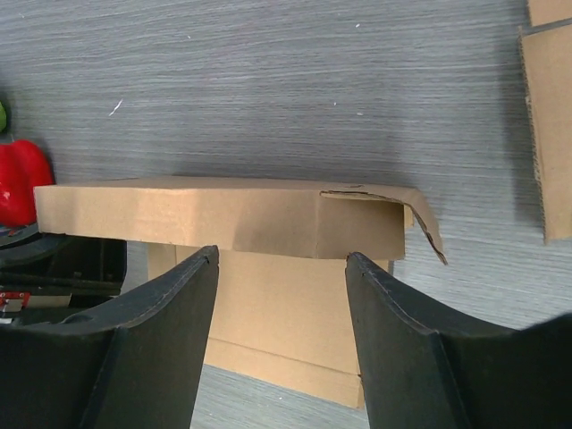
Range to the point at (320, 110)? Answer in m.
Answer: 0.278m
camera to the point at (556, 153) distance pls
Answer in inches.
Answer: 8.5in
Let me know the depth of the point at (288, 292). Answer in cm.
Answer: 31.2cm
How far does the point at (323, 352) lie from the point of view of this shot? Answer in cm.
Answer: 30.4cm
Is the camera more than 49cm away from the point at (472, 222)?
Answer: no
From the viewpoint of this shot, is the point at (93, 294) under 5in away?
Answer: no
